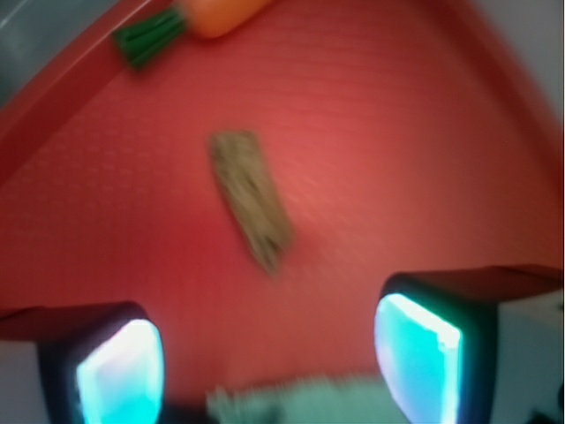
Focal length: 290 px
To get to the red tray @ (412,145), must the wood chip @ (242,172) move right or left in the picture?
right
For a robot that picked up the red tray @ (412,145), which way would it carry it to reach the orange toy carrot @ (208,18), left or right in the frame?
left
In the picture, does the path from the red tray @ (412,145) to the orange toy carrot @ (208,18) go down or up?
up
